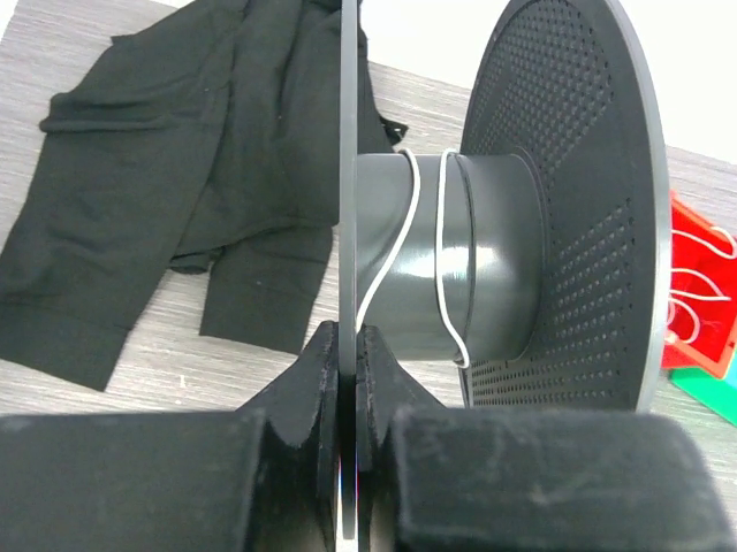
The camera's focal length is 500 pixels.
How distant is point (442, 198) from point (304, 221) in m? Leave out the unit.
0.318

checking depth order, point (629, 314) or point (403, 243) nearer the camera?
point (629, 314)

Depth reading at point (252, 328) in m? Leave out the unit.
0.439

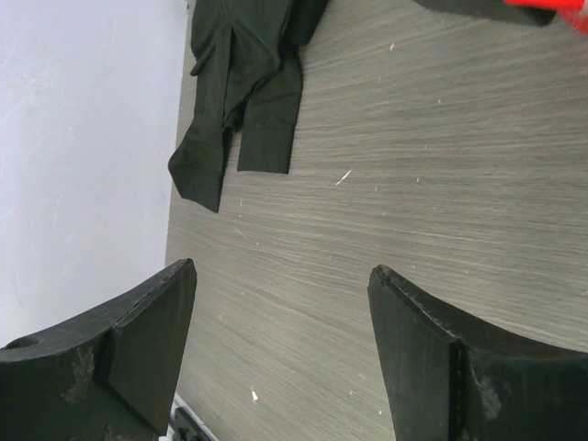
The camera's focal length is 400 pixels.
How distant is point (190, 380) from point (107, 378) in m? Leave out the unit.
0.604

checking depth order, point (190, 380) or point (413, 61) nearer the camera?
point (413, 61)

Depth reading at point (117, 209) in m? Leave out the unit.
0.753

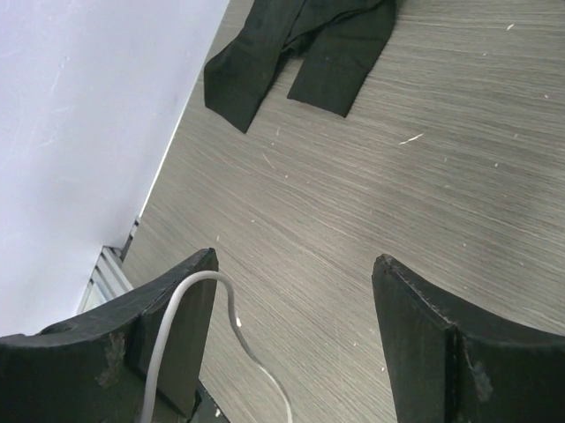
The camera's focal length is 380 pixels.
How distant is point (346, 403) from point (337, 248) in m? Leave out the unit.
0.148

checking depth order, point (18, 289) or point (237, 160) nearer the camera?
point (237, 160)

Depth reading at point (28, 152) in m? Leave out the unit.
0.629

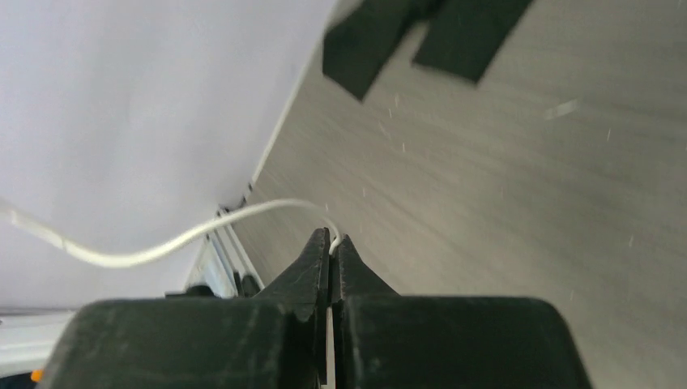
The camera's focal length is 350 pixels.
How distant is point (285, 51) from point (340, 120) in m? Leave out the unit.
0.255

checking depth order, point (285, 51) or point (420, 126) nearer the camera?
point (420, 126)

Depth reading at point (110, 37) in m? Leave out the unit.
0.524

